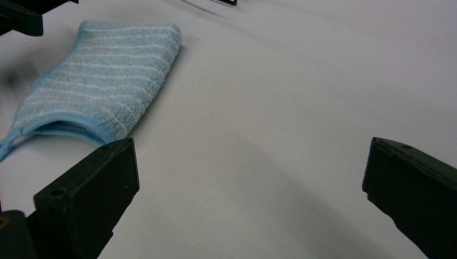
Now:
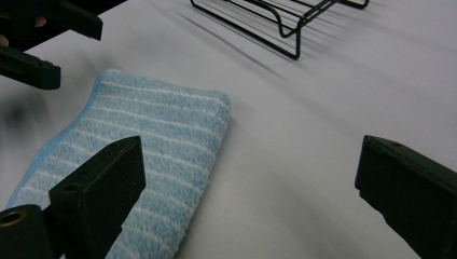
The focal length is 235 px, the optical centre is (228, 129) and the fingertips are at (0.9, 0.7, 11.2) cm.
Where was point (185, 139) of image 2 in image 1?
[146, 54]
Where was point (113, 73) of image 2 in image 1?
[93, 22]
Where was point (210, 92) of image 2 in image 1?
[165, 24]
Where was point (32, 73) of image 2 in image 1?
[19, 19]
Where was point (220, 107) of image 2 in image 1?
[171, 32]
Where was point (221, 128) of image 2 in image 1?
[172, 46]
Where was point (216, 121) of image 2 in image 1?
[168, 41]
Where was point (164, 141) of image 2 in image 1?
[131, 58]
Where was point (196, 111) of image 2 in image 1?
[154, 36]
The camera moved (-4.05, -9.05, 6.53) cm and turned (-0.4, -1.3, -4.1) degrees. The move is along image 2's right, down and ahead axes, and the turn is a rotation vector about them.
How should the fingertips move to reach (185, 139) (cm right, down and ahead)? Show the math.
Match in image 1: (146, 54)
Lens distortion: small
Without the rotation = (146, 54) rotated by (0.4, 1.3, 4.1) degrees = (157, 47)
Parallax in y = 47 - 139 = -92 px
Pixels from centre = 47 - 129 = -82 px
Depth = (focal length * move down - pixels from centre * move ahead) / parallax = (235 * (-9.05) - (-82) * 6.53) / (-92) = (-2126.75 - (-535.46)) / (-92) = -1591.29 / (-92) = 17.3 cm
Right of the camera = (x - centre x) * depth / focal length = (185 - 228) * 17.3 / 235 = -3.2 cm
Down from the camera = (y - centre y) * depth / focal length = (139 - 129) * 17.3 / 235 = 0.7 cm
Offset = (right, down, depth) - fingertips = (-3.2, 0.7, 17.3) - (0.9, 0.7, 11.2) = (-4.1, 0.0, 6.1) cm
Would the fingertips close on that exact spot? no
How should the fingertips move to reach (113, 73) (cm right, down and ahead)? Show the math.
Match in image 1: (93, 22)
Lens distortion: small
Without the rotation = (93, 22) rotated by (0.4, 1.3, 4.1) degrees = (107, 12)
Parallax in y = 12 - 73 = -61 px
Pixels from centre = 12 - 129 = -117 px
Depth = (focal length * move down - pixels from centre * move ahead) / parallax = (235 * (-9.05) - (-117) * 6.53) / (-61) = (-2126.75 - (-764.01)) / (-61) = -1362.74 / (-61) = 22.3 cm
Right of the camera = (x - centre x) * depth / focal length = (113 - 228) * 22.3 / 235 = -10.9 cm
Down from the camera = (y - centre y) * depth / focal length = (73 - 129) * 22.3 / 235 = -5.3 cm
Offset = (right, down, depth) - fingertips = (-10.9, -5.3, 22.3) - (0.9, 0.7, 11.2) = (-11.8, -6.0, 11.1) cm
Would the fingertips close on that exact spot? no
